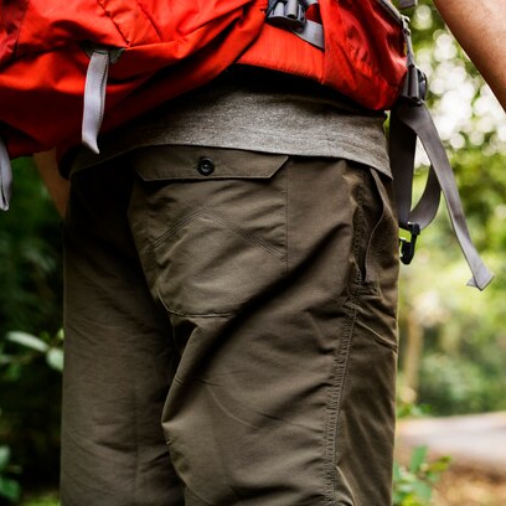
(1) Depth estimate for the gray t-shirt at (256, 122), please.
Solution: 123.3 centimeters, roughly.
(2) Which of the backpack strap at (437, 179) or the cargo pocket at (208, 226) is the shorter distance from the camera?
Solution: The closer one is the cargo pocket.
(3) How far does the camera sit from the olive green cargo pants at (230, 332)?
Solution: Roughly 120.5 centimeters from the viewpoint.
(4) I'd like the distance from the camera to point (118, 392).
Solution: About 136.7 centimeters.
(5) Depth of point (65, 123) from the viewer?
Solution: About 121.5 centimeters.
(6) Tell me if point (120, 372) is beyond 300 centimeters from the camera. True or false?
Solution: False
